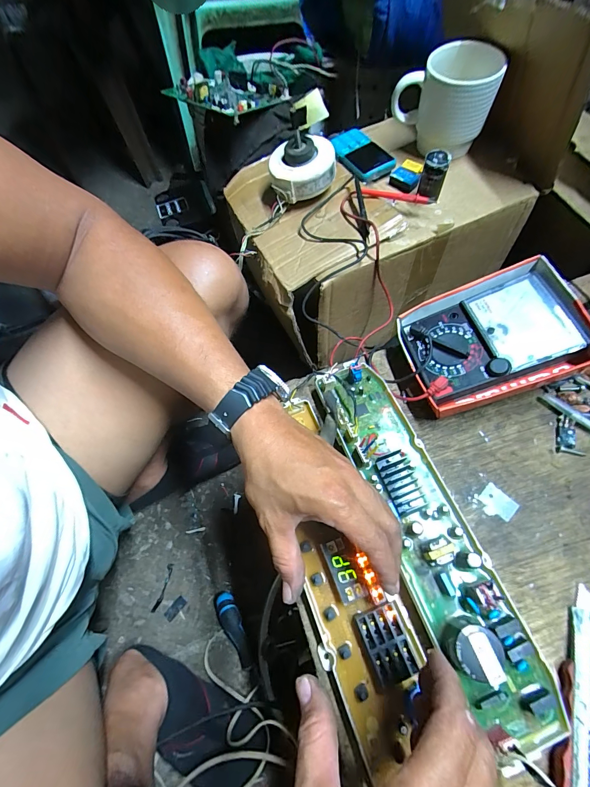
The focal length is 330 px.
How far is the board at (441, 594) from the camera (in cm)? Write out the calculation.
Endpoints: (331, 370), (545, 751)
True span ≈ 40.5 cm
Span in pixels = √((545 - 331)² + (751 - 370)²) = 437 px
Distance from the camera = focal length · true span / span in pixels = 330 · 40.5 / 437 = 30.6 cm
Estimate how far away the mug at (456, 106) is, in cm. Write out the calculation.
Endpoints: (469, 39), (422, 156)
True span ≈ 17.0 cm
Span in pixels = √((469 - 422)² + (156 - 39)²) = 126 px
Distance from the camera = focal length · true span / span in pixels = 330 · 17.0 / 126 = 44.5 cm
